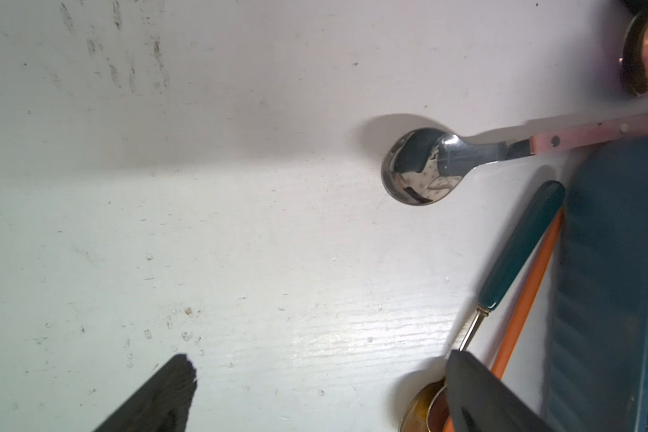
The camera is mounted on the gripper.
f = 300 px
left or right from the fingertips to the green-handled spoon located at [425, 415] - Right.
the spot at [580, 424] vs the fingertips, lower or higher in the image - Lower.
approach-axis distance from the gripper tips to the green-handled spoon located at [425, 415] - 5.1 centimeters.
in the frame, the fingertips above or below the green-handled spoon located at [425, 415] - Above.
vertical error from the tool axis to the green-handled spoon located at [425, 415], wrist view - Down by 11.7 centimeters.
